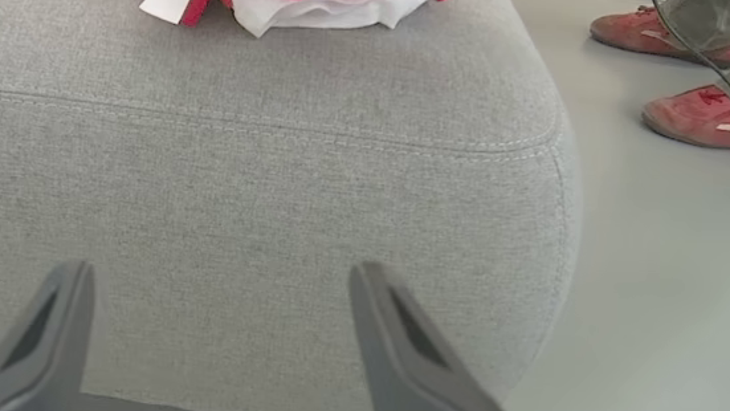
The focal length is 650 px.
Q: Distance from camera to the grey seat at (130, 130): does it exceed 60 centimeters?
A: nope
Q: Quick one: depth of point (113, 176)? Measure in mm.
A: Estimated at 319 millimeters.
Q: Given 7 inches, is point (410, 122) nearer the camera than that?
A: nope
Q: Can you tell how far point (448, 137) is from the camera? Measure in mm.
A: Depth: 343 millimeters.
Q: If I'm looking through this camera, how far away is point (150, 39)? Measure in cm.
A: Approximately 33.1 centimeters.
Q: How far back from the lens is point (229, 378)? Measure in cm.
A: Approximately 38.6 centimeters.
